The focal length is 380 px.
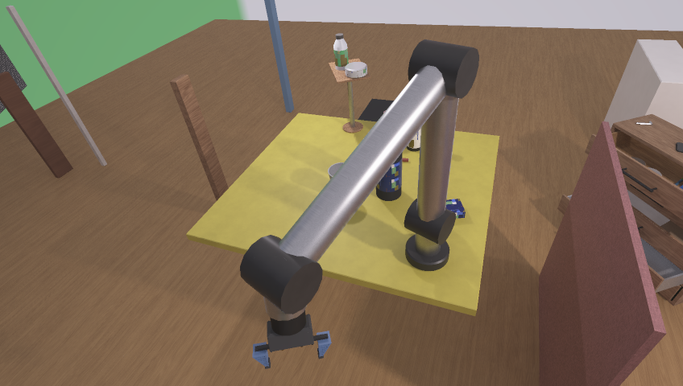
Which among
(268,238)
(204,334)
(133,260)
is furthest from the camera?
(133,260)

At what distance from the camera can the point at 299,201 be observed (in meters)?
1.314

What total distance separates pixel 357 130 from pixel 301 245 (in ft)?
3.601

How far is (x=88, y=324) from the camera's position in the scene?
6.399ft

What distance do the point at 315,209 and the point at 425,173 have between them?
0.344m

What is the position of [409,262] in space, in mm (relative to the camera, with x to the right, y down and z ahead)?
(192, 196, 1059)

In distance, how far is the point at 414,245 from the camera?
1.069 m

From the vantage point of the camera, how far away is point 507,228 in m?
2.216

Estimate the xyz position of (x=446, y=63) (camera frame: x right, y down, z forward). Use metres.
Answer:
(0.190, -0.235, 0.678)

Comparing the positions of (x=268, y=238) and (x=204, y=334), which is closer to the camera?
(x=268, y=238)

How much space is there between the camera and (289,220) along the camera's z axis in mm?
1243

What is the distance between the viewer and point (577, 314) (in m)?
1.235

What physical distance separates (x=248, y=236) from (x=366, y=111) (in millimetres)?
1693

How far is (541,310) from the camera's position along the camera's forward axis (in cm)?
174.5

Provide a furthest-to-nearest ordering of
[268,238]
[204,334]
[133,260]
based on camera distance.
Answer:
[133,260]
[204,334]
[268,238]

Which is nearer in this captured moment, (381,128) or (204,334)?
(381,128)

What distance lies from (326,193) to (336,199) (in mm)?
21

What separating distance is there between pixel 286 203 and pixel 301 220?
699 millimetres

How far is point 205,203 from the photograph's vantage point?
2.628 metres

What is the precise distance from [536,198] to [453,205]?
1490 mm

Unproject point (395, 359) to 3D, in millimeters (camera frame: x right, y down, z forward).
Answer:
(239, 744, 1675)

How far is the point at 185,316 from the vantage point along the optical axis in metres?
1.939
